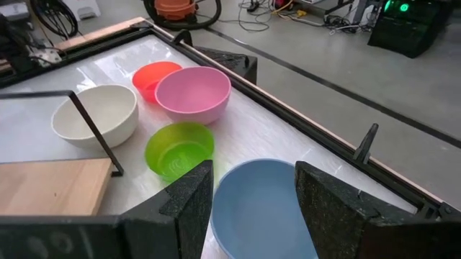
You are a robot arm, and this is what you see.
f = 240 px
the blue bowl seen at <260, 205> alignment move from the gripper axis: Right by 2.8 centimeters; down by 16.9 centimeters.
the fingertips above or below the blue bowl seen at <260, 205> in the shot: Above.
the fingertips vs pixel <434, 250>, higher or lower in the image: Higher.
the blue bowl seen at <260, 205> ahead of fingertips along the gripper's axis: 18.9 centimeters.
